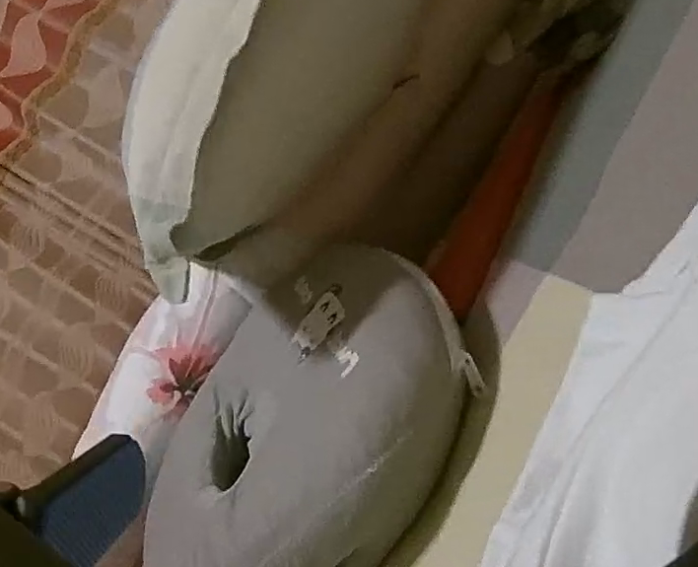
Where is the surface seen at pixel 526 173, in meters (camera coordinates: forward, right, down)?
(0.525, 0.130, -0.081)

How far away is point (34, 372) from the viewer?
2248 mm

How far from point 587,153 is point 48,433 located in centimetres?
224.0

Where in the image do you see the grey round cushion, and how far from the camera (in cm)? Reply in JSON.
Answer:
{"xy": [318, 446], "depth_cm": 39.2}

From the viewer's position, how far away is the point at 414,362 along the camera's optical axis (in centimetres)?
38.8

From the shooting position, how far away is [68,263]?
2.224m

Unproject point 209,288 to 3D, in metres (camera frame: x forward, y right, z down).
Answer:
(0.638, -0.122, 0.004)

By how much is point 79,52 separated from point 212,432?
6.481 ft

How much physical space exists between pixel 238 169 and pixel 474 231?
0.180m

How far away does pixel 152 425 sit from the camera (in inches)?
24.76

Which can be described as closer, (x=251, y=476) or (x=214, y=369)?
(x=251, y=476)

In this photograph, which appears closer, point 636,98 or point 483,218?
point 636,98

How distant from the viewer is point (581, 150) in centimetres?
45.3

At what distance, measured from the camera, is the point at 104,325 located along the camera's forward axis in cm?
225.8

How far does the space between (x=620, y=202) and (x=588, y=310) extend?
0.216ft

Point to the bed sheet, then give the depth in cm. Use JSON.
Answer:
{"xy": [634, 81], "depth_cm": 42.5}

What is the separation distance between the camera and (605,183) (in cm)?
39.1

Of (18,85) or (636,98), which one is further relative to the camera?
(18,85)

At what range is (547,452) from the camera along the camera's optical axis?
28.6 centimetres
